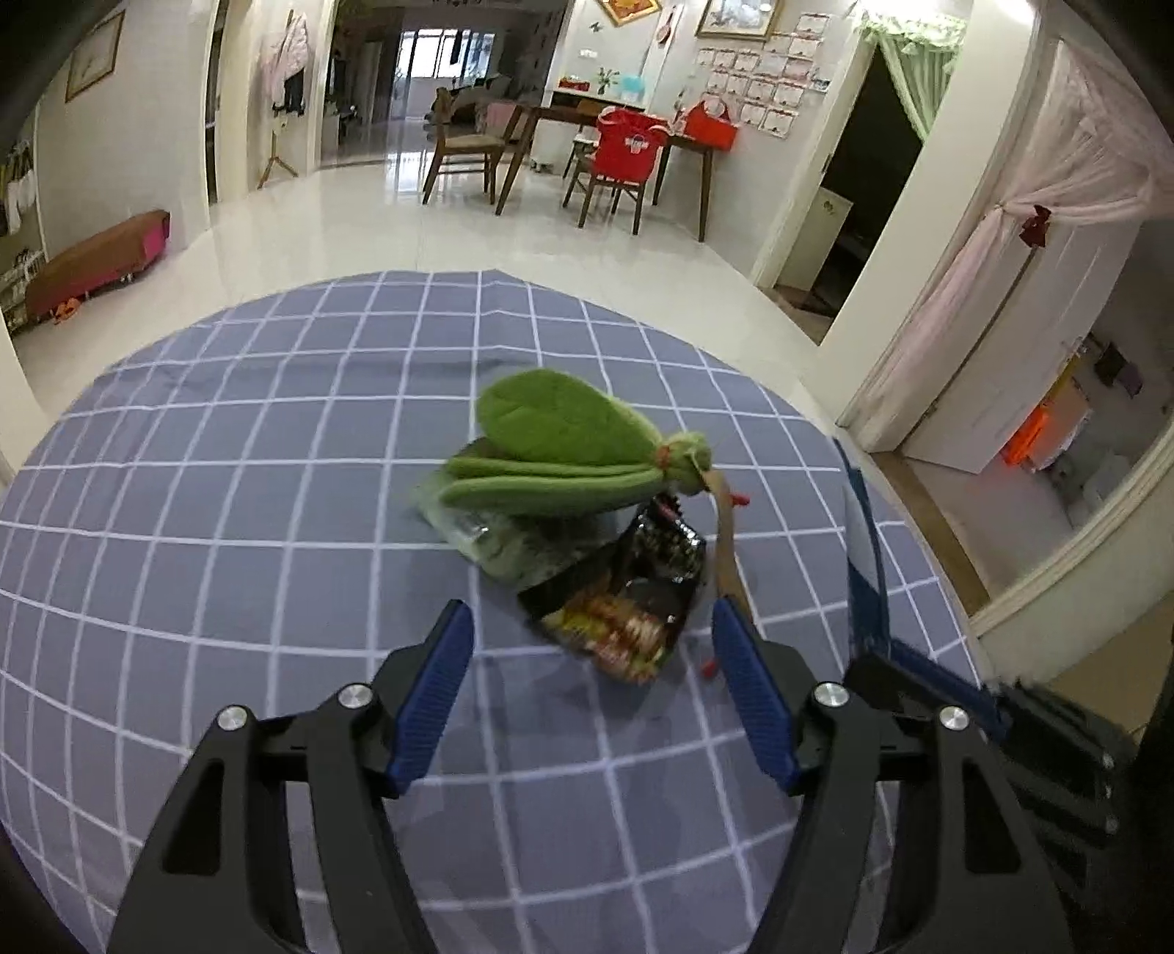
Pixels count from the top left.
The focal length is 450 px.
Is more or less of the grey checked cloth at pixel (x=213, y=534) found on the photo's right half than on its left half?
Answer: less
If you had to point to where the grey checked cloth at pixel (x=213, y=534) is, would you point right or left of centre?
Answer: left
